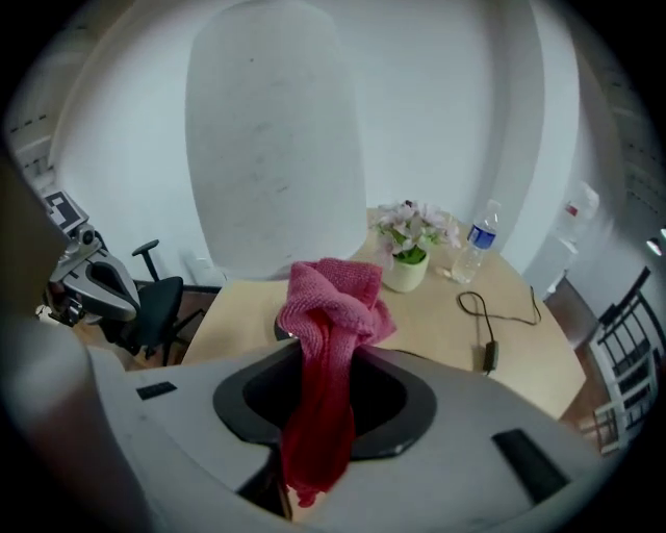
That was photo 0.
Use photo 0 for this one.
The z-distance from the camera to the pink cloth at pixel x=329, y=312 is 86 millimeters.
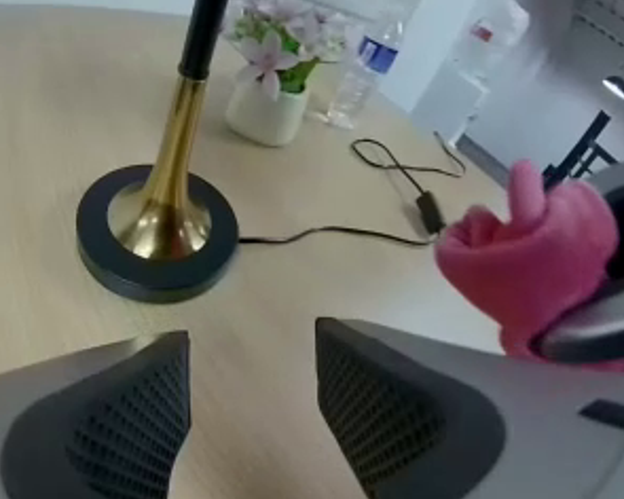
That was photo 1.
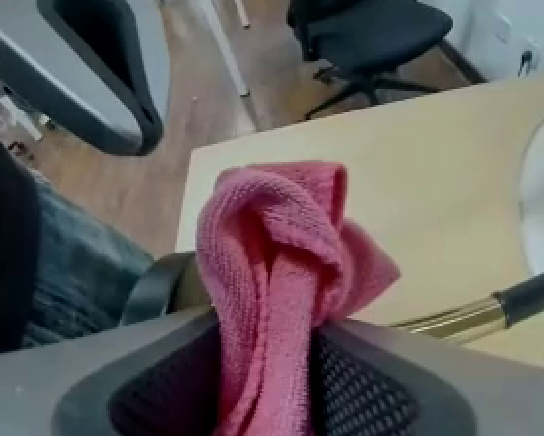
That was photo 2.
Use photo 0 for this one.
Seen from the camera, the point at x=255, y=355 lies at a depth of 74 millimeters.
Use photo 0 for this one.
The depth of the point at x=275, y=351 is 79 millimeters.
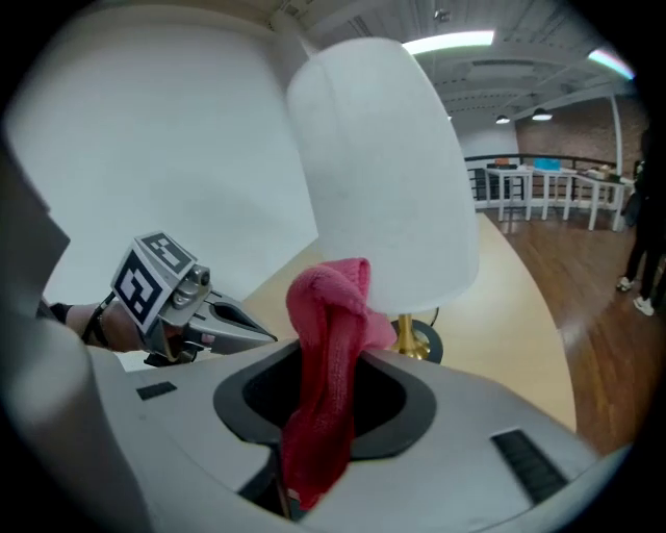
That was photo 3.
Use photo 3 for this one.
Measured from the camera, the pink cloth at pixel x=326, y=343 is 83 millimeters away.
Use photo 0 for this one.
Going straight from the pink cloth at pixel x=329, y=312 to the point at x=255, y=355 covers 48 millimeters.
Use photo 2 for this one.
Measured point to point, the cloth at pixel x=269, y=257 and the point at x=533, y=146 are 283 millimeters apart.
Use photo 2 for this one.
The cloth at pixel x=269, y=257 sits 101 millimeters from the camera.
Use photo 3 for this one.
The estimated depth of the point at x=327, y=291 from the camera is 87 millimeters.
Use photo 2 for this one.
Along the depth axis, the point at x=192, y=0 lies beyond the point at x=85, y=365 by 2988 millimeters.
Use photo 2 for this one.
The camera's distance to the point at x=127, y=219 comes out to 1398 millimeters.
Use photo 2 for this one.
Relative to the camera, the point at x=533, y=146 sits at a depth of 220 millimeters.
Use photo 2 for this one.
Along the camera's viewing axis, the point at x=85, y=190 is 1621 millimeters out.
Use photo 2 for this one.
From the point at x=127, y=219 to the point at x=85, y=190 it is 492 millimeters.
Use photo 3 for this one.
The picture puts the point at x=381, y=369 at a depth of 67 millimeters.
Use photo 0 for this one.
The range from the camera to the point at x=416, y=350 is 242 millimeters.
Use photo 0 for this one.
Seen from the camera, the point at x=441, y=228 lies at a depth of 243 millimeters.
